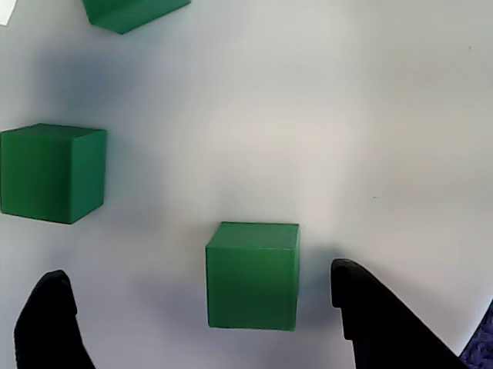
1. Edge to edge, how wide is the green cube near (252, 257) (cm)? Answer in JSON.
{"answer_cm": 2.1}
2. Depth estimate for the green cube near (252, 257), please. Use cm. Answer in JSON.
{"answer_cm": 9.3}
